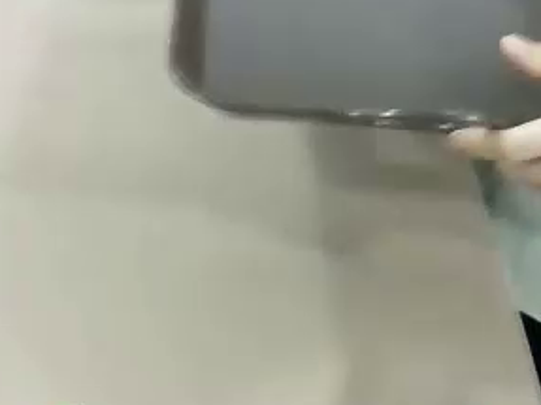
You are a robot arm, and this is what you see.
Input: What's the depth to pixel column 204, row 81?
Output: Maybe 34.5cm.
Input: If I'm looking through this camera, how far away is pixel column 491, row 319?
Output: It's roughly 48.5cm from the lens.
Input: I'd like the distance from the camera to pixel column 396, row 81.
Output: The depth is 36.9cm.
